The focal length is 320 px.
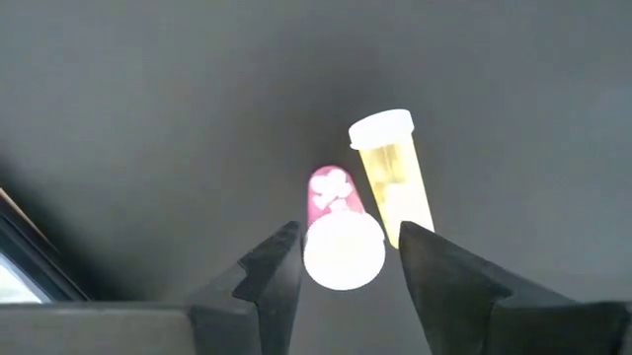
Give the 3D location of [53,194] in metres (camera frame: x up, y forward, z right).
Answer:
(-0.007, 0.151, -0.126)

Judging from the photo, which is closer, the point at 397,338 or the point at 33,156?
the point at 33,156

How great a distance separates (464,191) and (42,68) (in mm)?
199

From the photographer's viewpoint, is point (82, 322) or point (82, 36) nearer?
point (82, 322)

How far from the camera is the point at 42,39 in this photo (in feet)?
0.42

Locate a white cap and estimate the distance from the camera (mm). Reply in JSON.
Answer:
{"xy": [343, 252], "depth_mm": 96}

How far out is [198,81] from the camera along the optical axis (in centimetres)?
13.6

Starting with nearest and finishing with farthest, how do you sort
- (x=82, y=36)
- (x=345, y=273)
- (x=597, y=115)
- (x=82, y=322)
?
(x=82, y=322)
(x=345, y=273)
(x=82, y=36)
(x=597, y=115)

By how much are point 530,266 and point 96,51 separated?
0.802 ft

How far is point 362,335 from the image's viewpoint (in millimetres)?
196

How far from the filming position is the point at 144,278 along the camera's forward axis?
0.17m

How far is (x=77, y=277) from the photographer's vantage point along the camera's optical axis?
164mm

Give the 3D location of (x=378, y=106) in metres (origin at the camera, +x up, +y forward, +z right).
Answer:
(0.034, 0.145, 0.027)

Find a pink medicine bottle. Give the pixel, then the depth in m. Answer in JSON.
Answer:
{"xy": [334, 187], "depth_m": 0.124}

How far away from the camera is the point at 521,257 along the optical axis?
0.597 ft

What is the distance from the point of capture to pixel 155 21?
0.13 m

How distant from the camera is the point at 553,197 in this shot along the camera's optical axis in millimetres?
168

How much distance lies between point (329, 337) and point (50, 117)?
0.18 m

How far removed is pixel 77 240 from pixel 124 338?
0.16m
